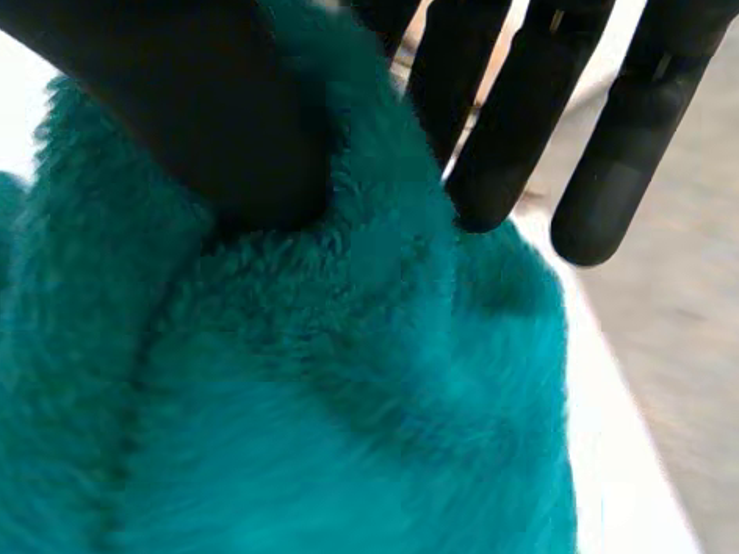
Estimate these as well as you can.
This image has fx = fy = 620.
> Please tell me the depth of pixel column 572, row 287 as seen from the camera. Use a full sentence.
Relative to the camera, pixel column 572, row 287 sits at a depth of 74.2 cm.
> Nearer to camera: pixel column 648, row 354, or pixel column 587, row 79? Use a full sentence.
In this photo, of pixel column 648, row 354 and pixel column 587, row 79, the one closer to the camera is pixel column 648, row 354.
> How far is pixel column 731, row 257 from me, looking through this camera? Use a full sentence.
Pixel column 731, row 257 is at a depth of 66.3 cm.
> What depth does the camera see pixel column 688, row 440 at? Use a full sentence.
The distance from the camera to pixel column 688, row 440 is 63.0 cm.
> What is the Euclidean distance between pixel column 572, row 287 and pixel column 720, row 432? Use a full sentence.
The distance separating pixel column 572, row 287 and pixel column 720, row 432 is roughly 22.3 cm.
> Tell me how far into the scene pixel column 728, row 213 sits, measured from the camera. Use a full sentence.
The camera is separated from pixel column 728, row 213 by 68.2 cm.
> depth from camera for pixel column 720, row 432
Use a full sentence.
Relative to the camera, pixel column 720, row 432 sits at a depth of 61.2 cm.
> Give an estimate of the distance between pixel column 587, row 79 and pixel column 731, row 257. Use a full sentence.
In the real scene, pixel column 587, row 79 and pixel column 731, row 257 are separated by 32.3 cm, point to point.
